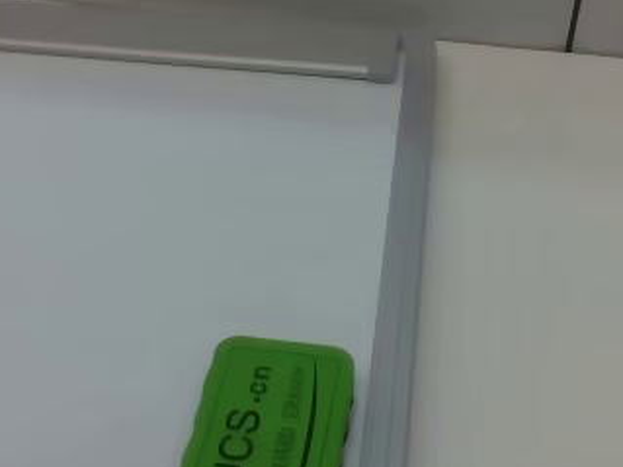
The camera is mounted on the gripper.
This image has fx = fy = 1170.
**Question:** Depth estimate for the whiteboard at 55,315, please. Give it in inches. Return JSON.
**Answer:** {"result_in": 20.5}

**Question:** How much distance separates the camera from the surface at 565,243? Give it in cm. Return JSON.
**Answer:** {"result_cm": 55.6}

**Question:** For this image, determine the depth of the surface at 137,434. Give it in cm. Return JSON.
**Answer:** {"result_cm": 47.0}

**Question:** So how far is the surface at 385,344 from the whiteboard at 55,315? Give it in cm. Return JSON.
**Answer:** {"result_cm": 14.6}

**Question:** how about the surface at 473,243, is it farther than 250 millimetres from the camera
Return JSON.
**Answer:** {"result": true}

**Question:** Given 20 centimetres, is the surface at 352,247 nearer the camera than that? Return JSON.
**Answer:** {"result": false}

